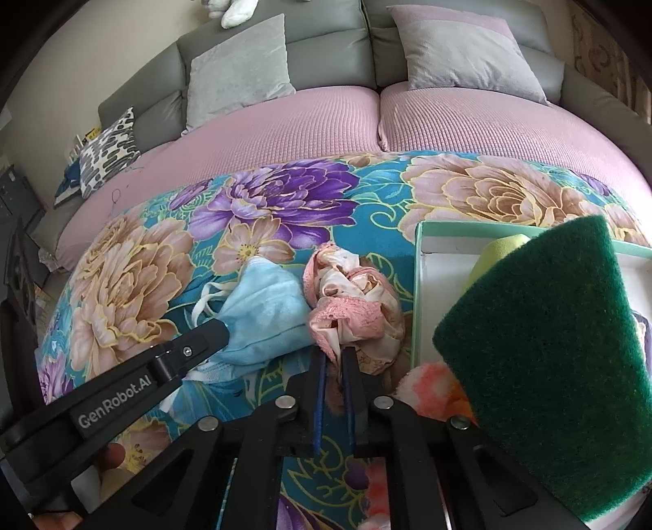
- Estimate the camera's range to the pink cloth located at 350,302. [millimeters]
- 123 mm
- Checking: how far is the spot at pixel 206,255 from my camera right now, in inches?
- 8.7 in
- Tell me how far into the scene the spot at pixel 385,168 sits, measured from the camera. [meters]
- 0.236 m
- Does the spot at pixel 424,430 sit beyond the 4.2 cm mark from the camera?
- yes
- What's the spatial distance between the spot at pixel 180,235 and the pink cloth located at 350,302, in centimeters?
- 23.9 cm
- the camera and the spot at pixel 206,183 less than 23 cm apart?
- no
